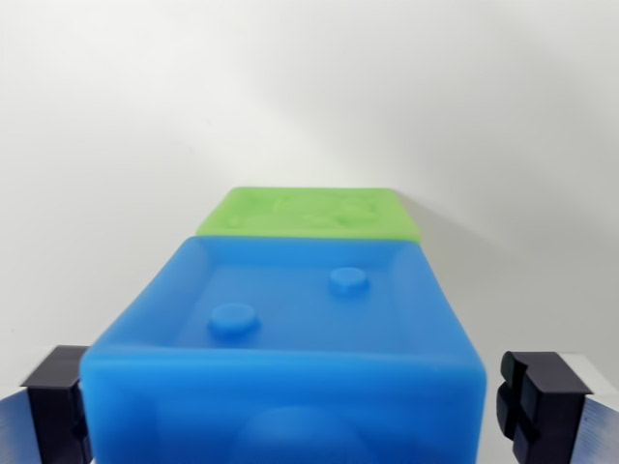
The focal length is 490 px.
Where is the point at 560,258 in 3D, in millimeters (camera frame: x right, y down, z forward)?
(83, 9, 168)

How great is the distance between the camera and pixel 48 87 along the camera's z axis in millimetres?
152

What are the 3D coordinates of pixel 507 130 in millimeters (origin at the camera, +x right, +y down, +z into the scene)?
(60, -33, 156)

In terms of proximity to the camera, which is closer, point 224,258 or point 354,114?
point 224,258

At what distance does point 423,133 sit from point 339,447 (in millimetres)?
111

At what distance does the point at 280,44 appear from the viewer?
0.15 m

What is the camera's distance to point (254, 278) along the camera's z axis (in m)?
0.10

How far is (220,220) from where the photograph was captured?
0.409 ft

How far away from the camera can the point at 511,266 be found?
0.17 m

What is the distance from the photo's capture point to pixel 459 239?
16.6 centimetres

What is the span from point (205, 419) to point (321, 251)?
0.05 m

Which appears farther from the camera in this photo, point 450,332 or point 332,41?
point 332,41

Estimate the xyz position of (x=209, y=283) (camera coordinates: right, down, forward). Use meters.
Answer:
(-0.020, 0.010, 0.093)

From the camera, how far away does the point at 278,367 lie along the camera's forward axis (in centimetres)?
6.7

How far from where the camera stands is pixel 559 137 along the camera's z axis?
0.16m

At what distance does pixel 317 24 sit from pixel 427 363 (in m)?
0.11

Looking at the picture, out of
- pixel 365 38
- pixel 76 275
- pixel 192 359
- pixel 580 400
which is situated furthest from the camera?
pixel 76 275

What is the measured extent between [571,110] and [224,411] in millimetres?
141

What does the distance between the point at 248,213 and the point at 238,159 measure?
3.3cm

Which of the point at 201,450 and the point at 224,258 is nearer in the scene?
the point at 201,450

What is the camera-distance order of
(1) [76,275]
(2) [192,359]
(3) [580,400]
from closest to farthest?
1. (2) [192,359]
2. (3) [580,400]
3. (1) [76,275]

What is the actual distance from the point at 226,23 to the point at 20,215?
0.09 metres

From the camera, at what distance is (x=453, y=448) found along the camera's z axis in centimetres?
7.0
